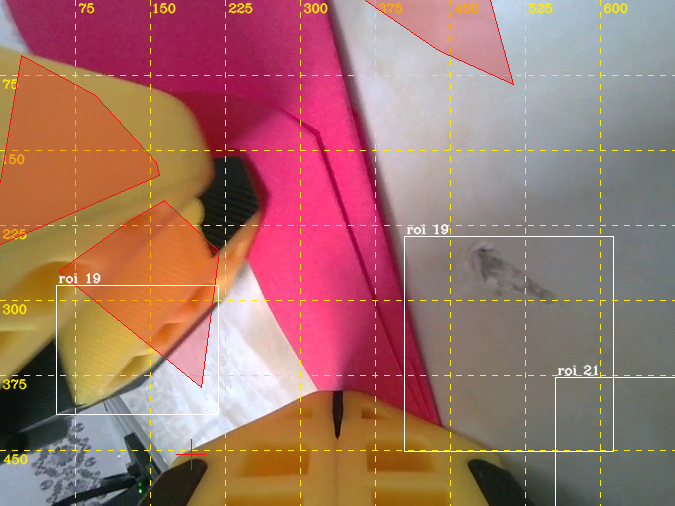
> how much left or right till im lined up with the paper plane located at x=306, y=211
Left 0.3 inches
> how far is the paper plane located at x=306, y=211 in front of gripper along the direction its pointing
~0.4 inches
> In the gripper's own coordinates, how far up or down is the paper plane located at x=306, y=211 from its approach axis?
Up 1.8 inches
